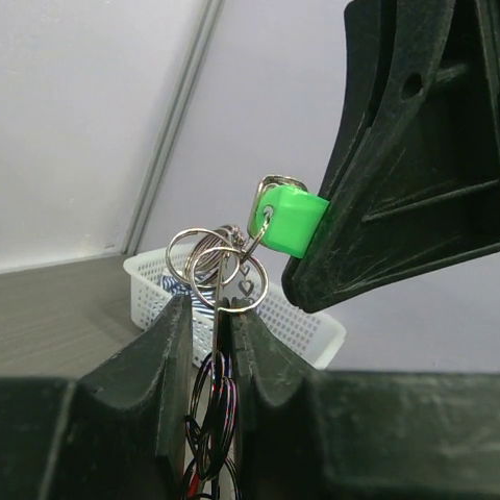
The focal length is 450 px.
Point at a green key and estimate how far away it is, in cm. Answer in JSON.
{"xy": [297, 207], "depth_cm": 15.0}
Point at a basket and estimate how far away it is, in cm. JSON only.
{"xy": [308, 332], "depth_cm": 83.5}
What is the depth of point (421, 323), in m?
0.757
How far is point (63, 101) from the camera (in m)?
0.735
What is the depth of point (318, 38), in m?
0.792
